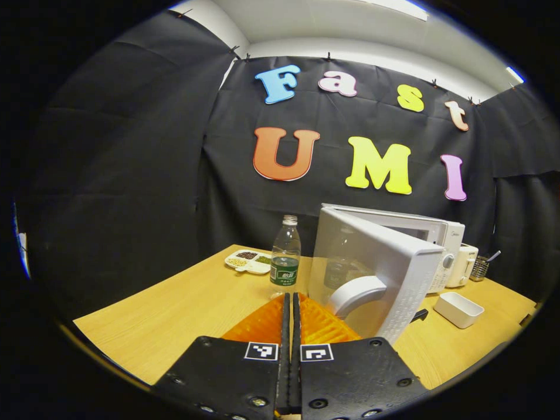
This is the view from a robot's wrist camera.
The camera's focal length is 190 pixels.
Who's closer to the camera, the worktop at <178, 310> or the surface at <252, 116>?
worktop at <178, 310>

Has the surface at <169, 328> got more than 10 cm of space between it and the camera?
yes

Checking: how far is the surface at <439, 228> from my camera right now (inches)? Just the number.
13.5

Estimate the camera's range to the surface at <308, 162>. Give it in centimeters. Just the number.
81.3

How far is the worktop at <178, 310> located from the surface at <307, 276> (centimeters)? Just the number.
37.8

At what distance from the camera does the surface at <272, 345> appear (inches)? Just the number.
2.6

